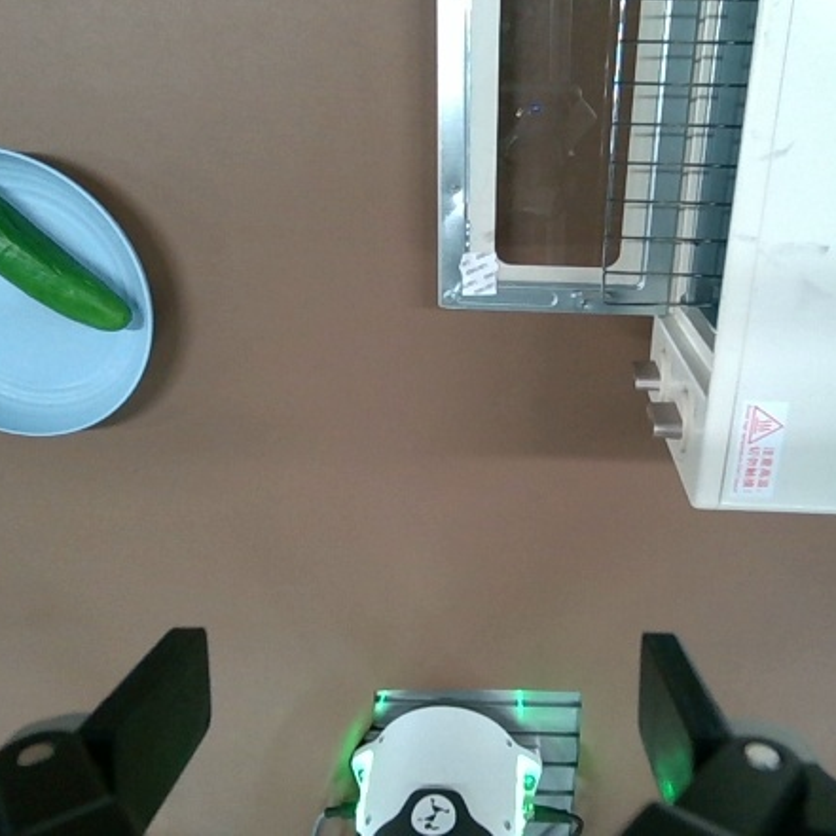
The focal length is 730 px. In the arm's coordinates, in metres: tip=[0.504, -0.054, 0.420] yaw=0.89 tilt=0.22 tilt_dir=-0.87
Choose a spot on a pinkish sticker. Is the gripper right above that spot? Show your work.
Pinkish sticker: pixel (759, 450)
Spot straight below the gripper: (494, 271)
Error right in the picture ≈ 0.139 m
Error up in the picture ≈ -0.061 m
Picture right, in the arm's axes = (cos(yaw), sin(yaw)) = (cos(0.89), sin(0.89)) = (0.629, 0.777)
Picture up, in the arm's axes = (-sin(yaw), cos(yaw)) = (-0.777, 0.629)
Move = error right × picture right + error up × picture up = 0.139 × (0.629, 0.777) + (-0.061) × (-0.777, 0.629) = (0.135, 0.070) m
New position = tip + move = (0.504, -0.054) + (0.135, 0.070) = (0.639, 0.016) m
Distance to move = √(0.135² + 0.070²) = 0.152 m
Lined up (within 0.02 m)? 0.152 ≥ 0.02, so no
